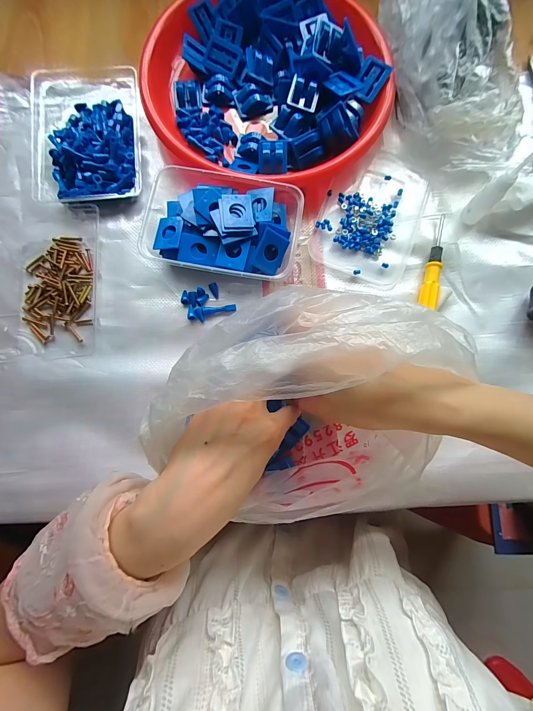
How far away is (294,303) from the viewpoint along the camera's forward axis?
21.7 cm

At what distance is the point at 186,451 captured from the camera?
0.709 feet

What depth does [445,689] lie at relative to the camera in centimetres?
19.0

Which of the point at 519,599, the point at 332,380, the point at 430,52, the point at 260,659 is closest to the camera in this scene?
the point at 332,380

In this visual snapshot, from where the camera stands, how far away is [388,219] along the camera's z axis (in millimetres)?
355

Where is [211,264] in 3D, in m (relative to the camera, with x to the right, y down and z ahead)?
(-0.060, -0.098, 0.320)

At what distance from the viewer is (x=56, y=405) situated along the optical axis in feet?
1.053

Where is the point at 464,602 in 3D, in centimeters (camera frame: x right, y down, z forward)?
(71.4, 88.9, 106.8)

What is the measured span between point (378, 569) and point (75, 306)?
414 millimetres

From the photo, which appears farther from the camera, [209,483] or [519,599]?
[519,599]

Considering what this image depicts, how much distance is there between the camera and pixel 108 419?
1.051ft

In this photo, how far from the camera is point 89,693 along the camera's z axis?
0.826 ft

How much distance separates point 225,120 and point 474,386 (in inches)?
16.48

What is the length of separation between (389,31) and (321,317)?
16.47 inches

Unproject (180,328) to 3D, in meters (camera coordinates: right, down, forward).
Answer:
(-0.098, -0.031, 0.336)

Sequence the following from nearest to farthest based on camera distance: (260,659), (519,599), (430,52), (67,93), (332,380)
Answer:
(332,380) < (260,659) < (430,52) < (67,93) < (519,599)

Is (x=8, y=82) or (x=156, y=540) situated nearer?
(x=156, y=540)

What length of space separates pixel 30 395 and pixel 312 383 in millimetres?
312

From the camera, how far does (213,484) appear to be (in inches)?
8.03

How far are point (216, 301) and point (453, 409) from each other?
0.835 feet

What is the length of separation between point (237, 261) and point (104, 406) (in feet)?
0.702

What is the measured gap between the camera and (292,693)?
200 mm

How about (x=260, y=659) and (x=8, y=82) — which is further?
(x=8, y=82)
